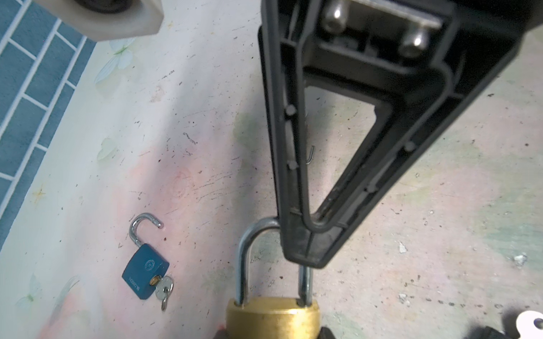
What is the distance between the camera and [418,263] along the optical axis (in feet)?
0.519

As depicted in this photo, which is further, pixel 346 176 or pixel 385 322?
pixel 385 322

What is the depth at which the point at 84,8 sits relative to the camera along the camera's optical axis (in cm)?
8.7

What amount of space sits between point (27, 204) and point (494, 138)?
569 millimetres

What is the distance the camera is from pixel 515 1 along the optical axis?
0.058 meters

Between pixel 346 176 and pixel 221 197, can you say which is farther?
pixel 221 197

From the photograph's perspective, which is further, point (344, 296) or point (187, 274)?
point (187, 274)

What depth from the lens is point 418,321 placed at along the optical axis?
5.70 inches

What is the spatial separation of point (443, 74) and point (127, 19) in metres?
0.105

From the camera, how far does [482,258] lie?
0.148 meters

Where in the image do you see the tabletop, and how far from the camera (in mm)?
(477, 194), 164 mm

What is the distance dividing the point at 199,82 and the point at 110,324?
0.903 feet

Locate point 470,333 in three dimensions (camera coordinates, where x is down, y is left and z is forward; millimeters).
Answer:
(92, -120, 135)

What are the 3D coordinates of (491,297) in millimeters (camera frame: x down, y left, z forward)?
(72, -134, 138)

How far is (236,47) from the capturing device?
12.81 inches

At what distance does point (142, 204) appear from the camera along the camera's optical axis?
275mm

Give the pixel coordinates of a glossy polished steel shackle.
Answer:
[242,262]

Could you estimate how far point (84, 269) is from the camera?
26.9 cm

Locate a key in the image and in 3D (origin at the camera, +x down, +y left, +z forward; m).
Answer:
(537, 330), at (0.084, -0.148, 0.125)

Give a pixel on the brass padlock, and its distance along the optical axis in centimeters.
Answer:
(274, 336), 8.2 centimeters
